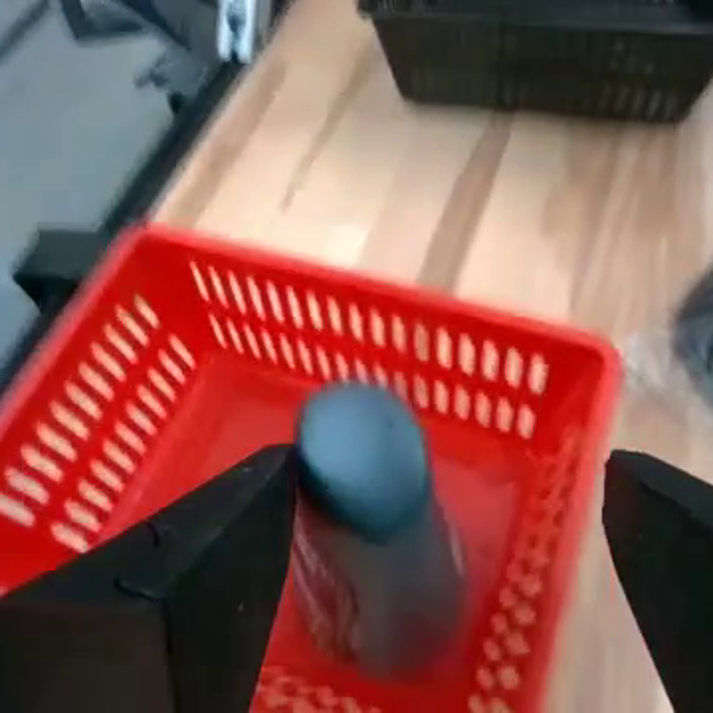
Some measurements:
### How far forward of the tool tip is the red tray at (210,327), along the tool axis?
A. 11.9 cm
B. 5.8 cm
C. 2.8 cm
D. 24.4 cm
A

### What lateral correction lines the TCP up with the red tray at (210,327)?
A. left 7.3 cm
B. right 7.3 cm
A

